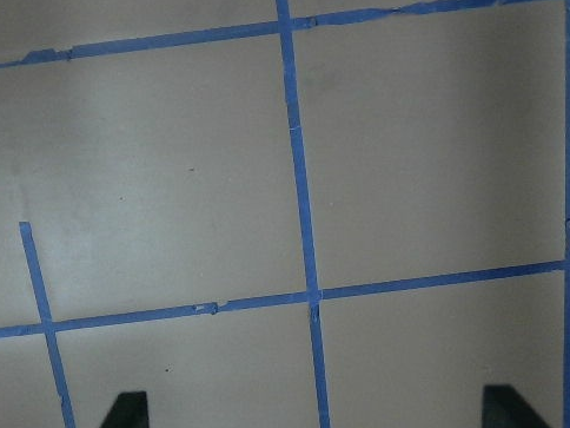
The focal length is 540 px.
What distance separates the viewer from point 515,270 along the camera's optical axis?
0.508m

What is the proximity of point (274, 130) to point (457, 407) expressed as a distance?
1.068 ft

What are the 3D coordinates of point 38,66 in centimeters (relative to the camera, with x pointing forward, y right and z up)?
(44.4, -20.4, 12.2)

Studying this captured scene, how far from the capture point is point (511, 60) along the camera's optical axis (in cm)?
46.0

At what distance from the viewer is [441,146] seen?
476 mm

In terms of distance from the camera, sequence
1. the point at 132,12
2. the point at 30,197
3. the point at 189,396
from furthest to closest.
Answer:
the point at 189,396, the point at 30,197, the point at 132,12

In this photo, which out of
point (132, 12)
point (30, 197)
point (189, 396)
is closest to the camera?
point (132, 12)

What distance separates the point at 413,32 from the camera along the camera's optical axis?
450mm

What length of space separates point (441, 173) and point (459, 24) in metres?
0.126

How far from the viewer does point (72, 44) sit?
441 millimetres

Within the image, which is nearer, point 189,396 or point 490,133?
point 490,133

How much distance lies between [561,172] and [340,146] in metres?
0.198

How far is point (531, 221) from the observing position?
497mm

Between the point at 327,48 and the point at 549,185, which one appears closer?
the point at 327,48

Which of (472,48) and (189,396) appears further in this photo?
(189,396)

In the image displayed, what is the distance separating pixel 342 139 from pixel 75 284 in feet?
0.894

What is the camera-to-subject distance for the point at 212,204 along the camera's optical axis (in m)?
0.480

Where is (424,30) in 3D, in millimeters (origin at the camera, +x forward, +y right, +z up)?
(450, 116, 153)

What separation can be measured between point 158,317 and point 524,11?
0.415 meters

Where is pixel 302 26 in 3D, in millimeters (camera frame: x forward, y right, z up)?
(445, 14, 154)

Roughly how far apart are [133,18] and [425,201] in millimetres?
294

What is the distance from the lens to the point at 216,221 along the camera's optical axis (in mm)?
484

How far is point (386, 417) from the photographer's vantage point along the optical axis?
1.780ft
